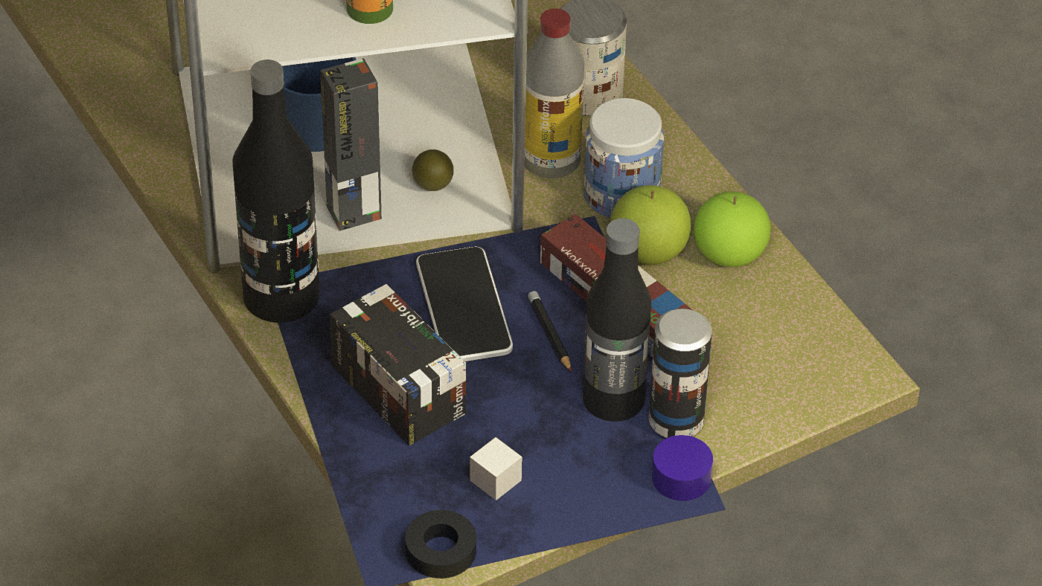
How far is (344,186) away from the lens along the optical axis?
2.963m

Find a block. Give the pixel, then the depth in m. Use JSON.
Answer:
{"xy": [496, 468], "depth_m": 2.755}

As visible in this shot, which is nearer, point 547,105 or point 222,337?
point 547,105

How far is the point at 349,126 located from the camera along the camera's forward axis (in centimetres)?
290.7

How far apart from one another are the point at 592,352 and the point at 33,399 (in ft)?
4.242

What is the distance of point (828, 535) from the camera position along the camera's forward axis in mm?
3733

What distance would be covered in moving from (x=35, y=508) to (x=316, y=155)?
34.61 inches

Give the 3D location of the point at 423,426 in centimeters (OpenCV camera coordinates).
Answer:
(-9.3, 12.7, 281.2)

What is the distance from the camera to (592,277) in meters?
2.916

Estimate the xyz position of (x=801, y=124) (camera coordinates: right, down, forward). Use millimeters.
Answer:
(402, -241, 4249)

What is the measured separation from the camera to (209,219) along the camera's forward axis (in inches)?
114.77

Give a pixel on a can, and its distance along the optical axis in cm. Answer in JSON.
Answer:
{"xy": [599, 48], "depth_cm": 306.2}

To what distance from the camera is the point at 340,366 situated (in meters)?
2.868

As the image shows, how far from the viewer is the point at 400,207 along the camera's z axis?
3031 millimetres

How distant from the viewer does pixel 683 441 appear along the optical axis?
278.8cm

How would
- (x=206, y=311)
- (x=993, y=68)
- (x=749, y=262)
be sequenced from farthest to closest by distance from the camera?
(x=993, y=68), (x=206, y=311), (x=749, y=262)

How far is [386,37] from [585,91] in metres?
0.348

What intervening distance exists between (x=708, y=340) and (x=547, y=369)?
0.210m

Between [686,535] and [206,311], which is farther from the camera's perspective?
[206,311]
